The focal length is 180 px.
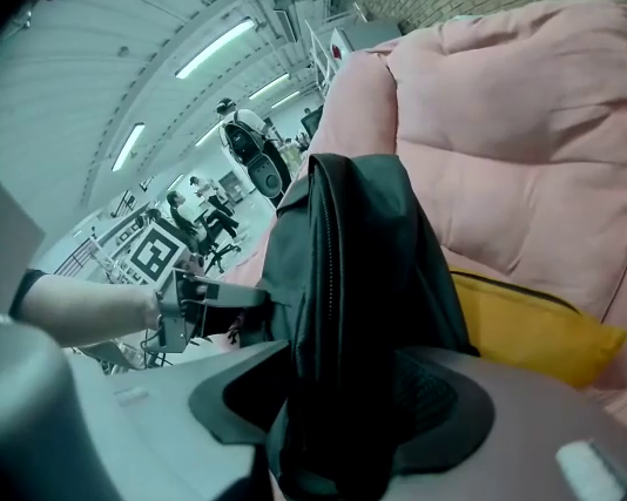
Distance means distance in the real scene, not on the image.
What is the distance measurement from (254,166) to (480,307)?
6.958 ft

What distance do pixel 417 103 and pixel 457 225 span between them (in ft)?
0.623

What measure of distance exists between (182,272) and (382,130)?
1.255 feet

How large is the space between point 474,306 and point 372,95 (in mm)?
356

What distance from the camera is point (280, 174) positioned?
6.231ft

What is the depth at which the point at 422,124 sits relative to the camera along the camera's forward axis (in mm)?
203

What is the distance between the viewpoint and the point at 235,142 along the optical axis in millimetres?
1651

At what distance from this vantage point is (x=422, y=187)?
23.7cm

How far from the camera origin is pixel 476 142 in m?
0.149

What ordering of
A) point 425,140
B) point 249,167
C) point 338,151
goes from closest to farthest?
1. point 425,140
2. point 338,151
3. point 249,167

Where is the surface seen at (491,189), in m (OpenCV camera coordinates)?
(0.218, -0.079, 0.151)

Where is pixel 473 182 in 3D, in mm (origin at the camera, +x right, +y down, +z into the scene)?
(208, -93, 171)

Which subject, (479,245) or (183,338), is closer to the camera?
(479,245)

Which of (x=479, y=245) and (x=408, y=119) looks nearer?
(x=479, y=245)

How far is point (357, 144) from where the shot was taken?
282 mm

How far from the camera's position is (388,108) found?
0.810 feet

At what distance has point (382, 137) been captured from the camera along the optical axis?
0.874 ft

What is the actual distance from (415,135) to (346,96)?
0.156 meters

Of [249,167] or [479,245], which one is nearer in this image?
[479,245]

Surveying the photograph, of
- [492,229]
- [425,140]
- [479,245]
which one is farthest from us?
[425,140]

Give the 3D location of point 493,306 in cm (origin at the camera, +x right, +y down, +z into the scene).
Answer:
(14.7, 4.6, 9.9)

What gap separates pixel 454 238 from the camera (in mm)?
209

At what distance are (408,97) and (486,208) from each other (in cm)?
20.2
